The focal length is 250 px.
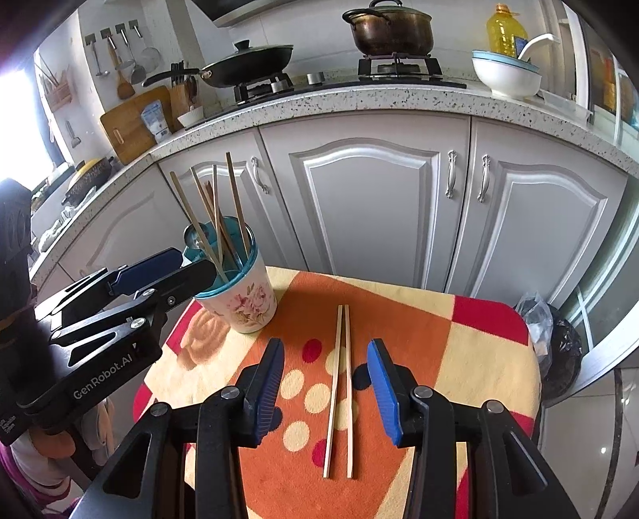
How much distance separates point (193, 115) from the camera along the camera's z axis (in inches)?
27.63

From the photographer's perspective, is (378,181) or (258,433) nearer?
(258,433)

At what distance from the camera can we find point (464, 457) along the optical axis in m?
0.19

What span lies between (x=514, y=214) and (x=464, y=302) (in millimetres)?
289

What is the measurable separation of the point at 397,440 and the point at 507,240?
589 millimetres

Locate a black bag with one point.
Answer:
(559,351)

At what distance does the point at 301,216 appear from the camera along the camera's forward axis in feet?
2.11

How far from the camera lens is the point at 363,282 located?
0.38 metres

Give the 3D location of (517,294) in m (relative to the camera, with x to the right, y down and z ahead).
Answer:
(0.582, 0.032, 0.560)

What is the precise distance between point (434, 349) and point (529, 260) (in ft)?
1.47

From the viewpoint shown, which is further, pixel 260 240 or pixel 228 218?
pixel 260 240

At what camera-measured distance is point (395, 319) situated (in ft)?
1.08

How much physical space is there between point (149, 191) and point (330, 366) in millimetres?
783

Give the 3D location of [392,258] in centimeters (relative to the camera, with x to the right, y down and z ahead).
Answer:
(19.3, -6.7, 65.1)

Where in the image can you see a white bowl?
(505, 78)

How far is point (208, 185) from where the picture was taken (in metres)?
0.30

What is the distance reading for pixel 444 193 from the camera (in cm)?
44.5

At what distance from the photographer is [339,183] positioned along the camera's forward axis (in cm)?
52.1
